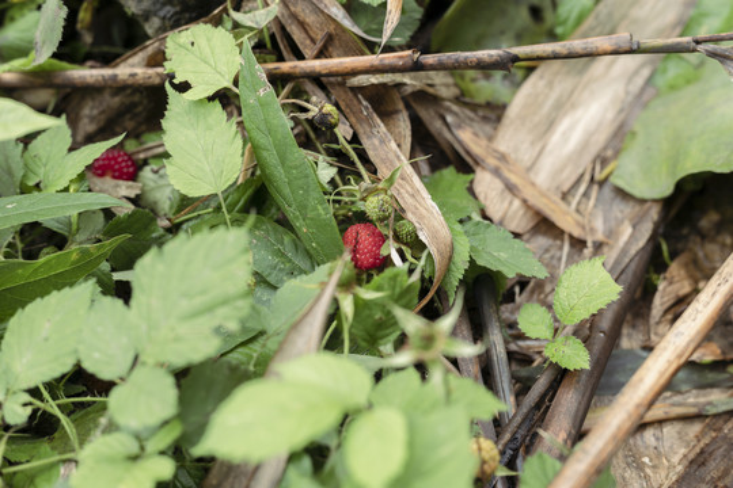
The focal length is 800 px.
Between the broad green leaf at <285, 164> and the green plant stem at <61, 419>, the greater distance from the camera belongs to the broad green leaf.
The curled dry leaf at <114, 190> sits 28cm from the camera.
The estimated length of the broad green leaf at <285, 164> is 7cm.
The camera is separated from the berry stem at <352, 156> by 26cm.
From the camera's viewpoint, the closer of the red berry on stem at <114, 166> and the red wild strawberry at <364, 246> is the red wild strawberry.
